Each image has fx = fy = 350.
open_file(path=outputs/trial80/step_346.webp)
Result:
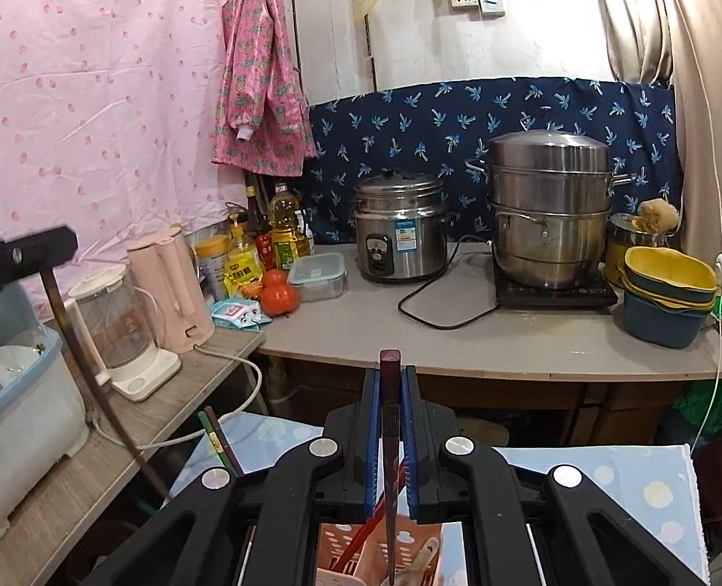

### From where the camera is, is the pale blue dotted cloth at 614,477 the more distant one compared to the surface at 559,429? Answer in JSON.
{"value": false}

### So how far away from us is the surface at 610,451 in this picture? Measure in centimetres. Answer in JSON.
{"value_cm": 35.7}

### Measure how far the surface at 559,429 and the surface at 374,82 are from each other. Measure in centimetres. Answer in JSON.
{"value_cm": 120.7}

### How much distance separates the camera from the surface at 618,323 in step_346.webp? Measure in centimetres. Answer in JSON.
{"value_cm": 58.3}

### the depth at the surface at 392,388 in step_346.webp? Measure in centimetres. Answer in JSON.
{"value_cm": 11.4}

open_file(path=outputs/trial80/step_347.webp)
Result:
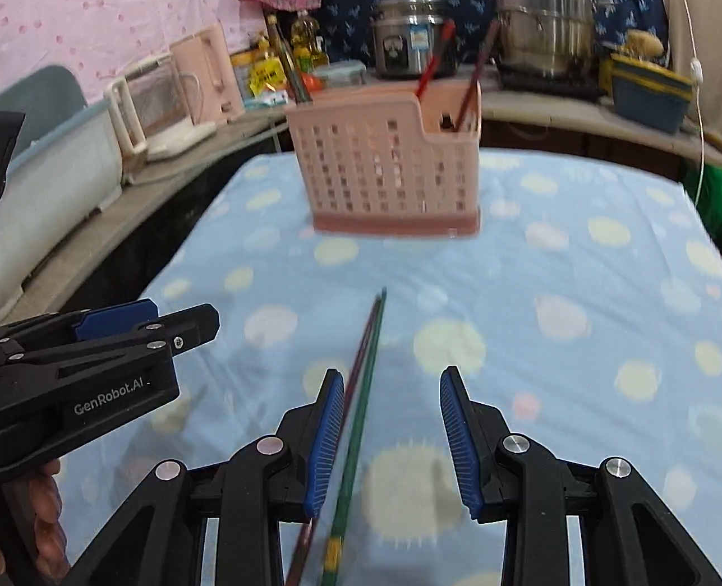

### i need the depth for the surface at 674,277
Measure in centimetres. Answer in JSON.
{"value_cm": 23.9}

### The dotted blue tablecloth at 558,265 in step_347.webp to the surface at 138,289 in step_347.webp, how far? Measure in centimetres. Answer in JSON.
{"value_cm": 85.9}

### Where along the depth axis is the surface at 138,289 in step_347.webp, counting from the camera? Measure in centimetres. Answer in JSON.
{"value_cm": 73.2}

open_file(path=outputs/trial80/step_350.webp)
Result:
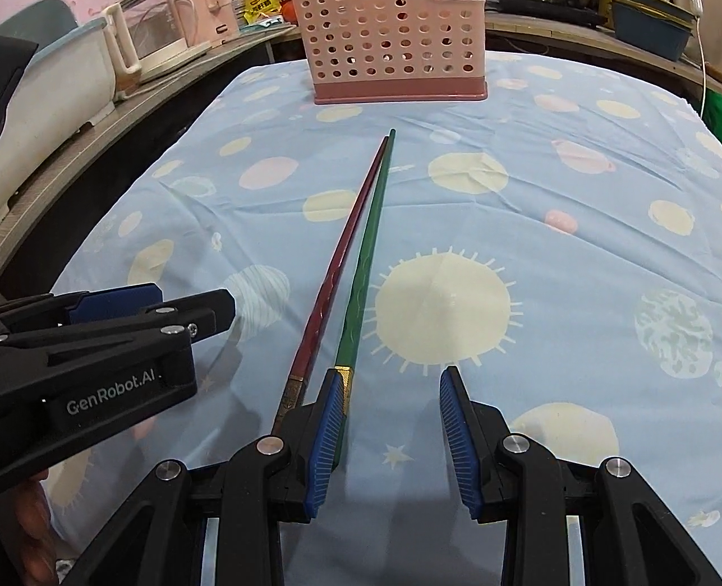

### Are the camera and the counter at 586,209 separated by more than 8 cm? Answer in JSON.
{"value": true}

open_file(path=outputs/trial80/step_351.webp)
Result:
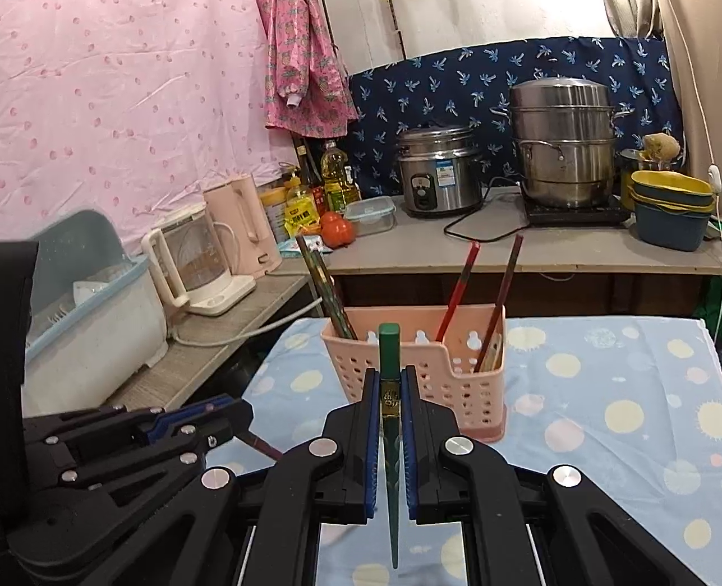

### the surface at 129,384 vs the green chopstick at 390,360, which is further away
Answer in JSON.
{"value": "surface at 129,384"}

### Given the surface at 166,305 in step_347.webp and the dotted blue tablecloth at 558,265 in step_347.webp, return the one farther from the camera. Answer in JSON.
{"value": "surface at 166,305 in step_347.webp"}

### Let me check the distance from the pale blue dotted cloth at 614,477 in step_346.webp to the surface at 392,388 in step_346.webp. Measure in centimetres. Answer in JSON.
{"value_cm": 43.2}

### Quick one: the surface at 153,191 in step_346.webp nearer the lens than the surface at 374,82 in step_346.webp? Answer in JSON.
{"value": true}

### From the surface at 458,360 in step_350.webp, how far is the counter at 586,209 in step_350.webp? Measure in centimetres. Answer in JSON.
{"value_cm": 12.9}

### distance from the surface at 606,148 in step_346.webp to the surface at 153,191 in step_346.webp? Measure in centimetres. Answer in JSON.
{"value_cm": 111.4}

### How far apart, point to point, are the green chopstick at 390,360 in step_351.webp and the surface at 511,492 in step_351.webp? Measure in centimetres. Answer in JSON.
{"value_cm": 6.3}

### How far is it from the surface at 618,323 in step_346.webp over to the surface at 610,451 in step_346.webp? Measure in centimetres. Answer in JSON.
{"value_cm": 33.8}

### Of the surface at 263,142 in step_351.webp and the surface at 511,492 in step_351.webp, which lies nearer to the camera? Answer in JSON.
{"value": "surface at 511,492 in step_351.webp"}

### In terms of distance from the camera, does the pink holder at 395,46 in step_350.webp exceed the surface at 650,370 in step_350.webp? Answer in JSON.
{"value": true}

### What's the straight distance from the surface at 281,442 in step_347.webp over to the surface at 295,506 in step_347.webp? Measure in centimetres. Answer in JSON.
{"value_cm": 1.8}

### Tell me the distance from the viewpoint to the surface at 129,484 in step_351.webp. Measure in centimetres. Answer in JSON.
{"value_cm": 8.1}

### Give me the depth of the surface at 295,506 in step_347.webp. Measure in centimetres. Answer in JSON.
{"value_cm": 6.3}

